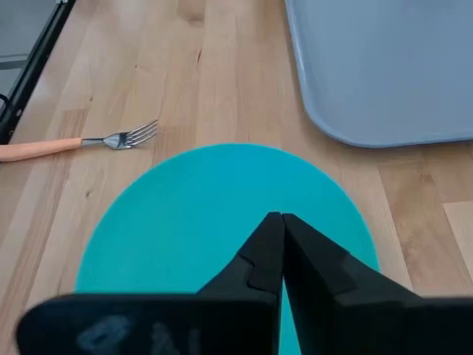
Query: fingertips to the tray near (426, 70), full move in tool frame pls
A: right: 7.9 inches; down: 1.7 inches; forward: 12.3 inches
B: right: 7.9 inches; up: 1.7 inches; forward: 12.3 inches
C: left: 7.9 inches; up: 1.7 inches; forward: 12.3 inches
D: left: 7.9 inches; down: 1.7 inches; forward: 12.3 inches
Result: B
Query: The gripper must shift which way to line up with the fork near (122, 141), left or right?
A: left
B: right
Result: A
Query: What's the approach-axis offset to the fork near (122, 141) from the fingertips?
A: 14.8 inches
B: 10.2 inches
Result: B
